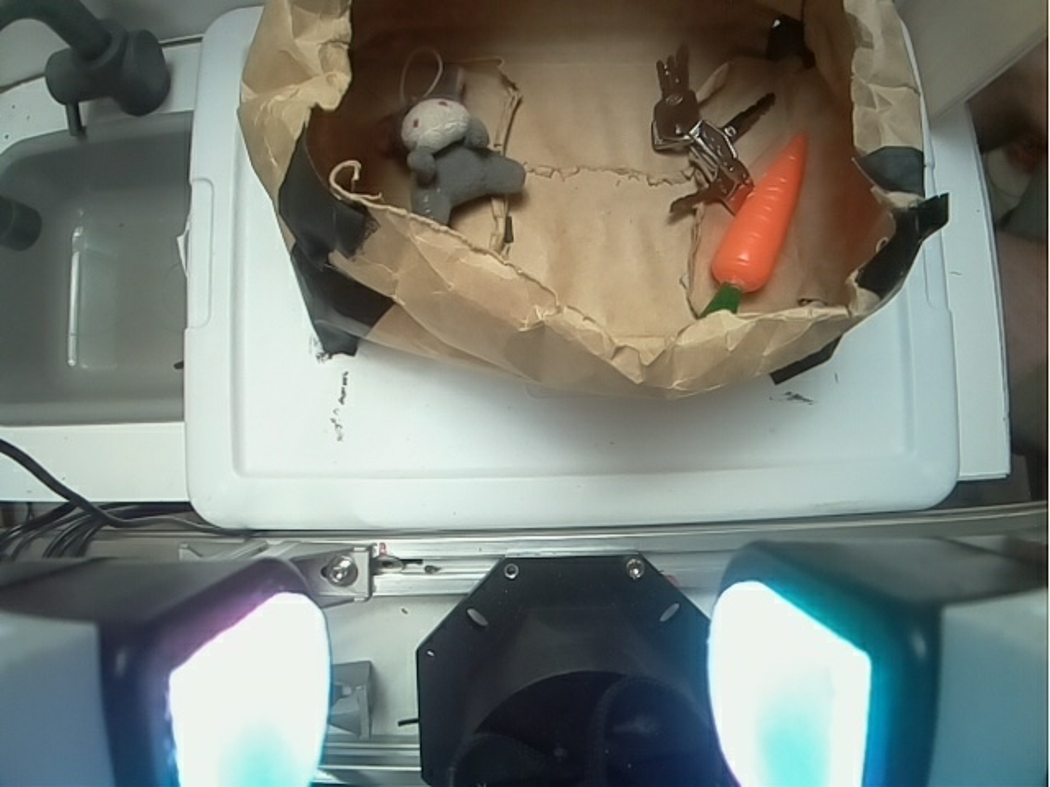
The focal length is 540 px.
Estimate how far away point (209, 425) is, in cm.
28.5
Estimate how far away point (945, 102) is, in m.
0.258
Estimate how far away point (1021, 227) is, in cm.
28.4
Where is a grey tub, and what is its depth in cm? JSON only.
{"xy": [84, 310], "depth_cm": 34.4}
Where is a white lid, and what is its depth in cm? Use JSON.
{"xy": [576, 445], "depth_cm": 28.1}
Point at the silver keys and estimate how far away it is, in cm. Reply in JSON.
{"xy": [696, 131], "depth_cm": 27.9}
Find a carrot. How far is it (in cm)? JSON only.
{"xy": [758, 210], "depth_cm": 26.5}
